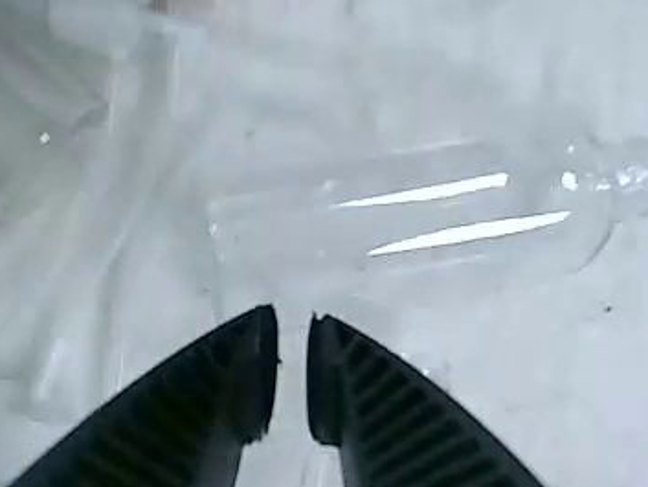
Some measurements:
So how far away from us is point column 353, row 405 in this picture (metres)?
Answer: Roughly 0.12 m.
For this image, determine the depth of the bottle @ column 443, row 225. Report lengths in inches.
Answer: 9 in from the camera.
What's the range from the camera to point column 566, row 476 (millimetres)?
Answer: Approximately 226 mm.
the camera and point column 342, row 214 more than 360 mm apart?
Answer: No
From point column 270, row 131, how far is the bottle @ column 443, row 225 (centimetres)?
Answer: Somewhere around 5 cm.
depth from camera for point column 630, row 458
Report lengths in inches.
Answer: 9 in from the camera.
